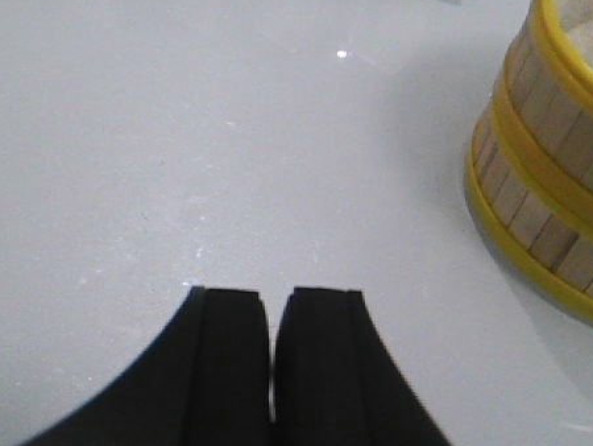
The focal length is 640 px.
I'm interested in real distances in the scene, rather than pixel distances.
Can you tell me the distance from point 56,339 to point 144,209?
0.096 m

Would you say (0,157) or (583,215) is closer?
(583,215)

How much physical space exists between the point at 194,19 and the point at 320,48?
4.24 inches

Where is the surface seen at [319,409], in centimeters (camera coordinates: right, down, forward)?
(0.3, 2.4, 8.4)

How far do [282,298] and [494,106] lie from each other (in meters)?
0.176

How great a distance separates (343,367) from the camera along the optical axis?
93 millimetres

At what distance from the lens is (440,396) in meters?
0.341

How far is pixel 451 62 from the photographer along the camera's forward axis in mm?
524

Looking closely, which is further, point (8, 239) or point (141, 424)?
point (8, 239)

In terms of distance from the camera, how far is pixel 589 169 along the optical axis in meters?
0.326

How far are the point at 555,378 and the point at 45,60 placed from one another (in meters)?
0.401

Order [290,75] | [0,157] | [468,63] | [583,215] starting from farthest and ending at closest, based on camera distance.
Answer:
[468,63]
[290,75]
[0,157]
[583,215]

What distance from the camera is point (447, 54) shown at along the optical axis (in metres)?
0.529

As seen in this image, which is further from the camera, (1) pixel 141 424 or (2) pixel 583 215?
(2) pixel 583 215

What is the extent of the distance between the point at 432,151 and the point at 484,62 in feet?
0.401

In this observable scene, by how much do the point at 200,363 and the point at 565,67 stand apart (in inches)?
11.22

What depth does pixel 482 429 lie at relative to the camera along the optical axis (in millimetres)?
333

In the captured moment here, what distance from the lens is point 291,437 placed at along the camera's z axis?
0.080 meters

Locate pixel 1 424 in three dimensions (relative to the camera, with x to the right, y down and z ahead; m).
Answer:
(-0.138, 0.094, 0.306)

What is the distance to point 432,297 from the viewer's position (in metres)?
0.379

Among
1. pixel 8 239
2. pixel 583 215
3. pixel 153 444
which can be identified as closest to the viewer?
pixel 153 444

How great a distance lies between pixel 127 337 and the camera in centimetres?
34.0

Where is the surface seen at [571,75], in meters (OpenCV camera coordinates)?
(0.133, -0.071, 0.317)
